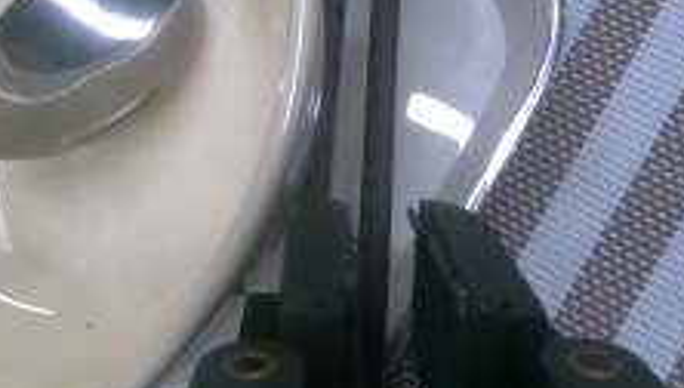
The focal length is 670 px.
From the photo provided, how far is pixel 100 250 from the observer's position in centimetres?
13.3

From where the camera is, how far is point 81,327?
0.13 meters

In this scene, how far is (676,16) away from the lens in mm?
137

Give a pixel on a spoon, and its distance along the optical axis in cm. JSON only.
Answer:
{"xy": [50, 32], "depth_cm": 11.8}

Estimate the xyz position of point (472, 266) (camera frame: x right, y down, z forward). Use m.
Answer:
(0.016, 0.009, 0.081)

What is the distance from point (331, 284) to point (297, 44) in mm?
29

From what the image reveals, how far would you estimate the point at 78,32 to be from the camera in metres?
0.12

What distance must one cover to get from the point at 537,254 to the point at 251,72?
0.07m

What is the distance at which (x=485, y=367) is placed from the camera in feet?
0.24

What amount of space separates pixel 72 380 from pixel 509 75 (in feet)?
0.33

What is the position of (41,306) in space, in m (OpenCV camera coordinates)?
(-0.060, 0.022, 0.130)

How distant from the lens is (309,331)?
73 millimetres

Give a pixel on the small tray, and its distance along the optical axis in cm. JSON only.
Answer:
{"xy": [469, 56], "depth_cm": 13.9}

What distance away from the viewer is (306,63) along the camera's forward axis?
62 mm

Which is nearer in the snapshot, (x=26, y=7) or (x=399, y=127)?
(x=26, y=7)

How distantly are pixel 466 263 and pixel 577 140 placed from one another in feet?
0.21

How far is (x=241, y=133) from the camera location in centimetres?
13.0
